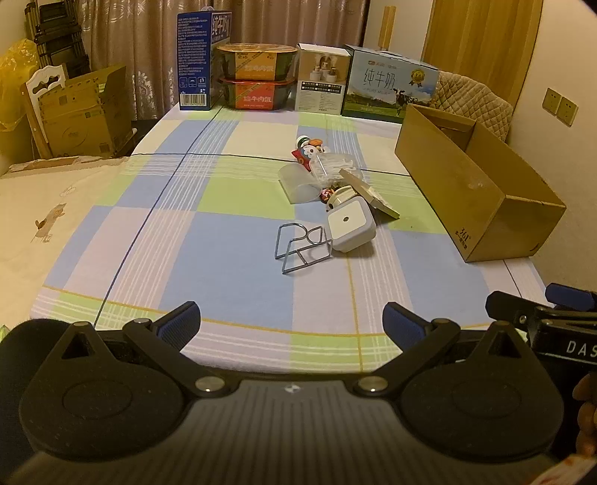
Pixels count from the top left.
I'm wondering how far the surface at <435, 264> is from the surface at <350, 24>.

~152.9 centimetres

Do you think the surface at <434, 207> or the surface at <283, 84> is closer to the camera?

The surface at <434, 207>

I'd like the distance from the camera to the small figurine at <307, 149>.

~47.6 centimetres

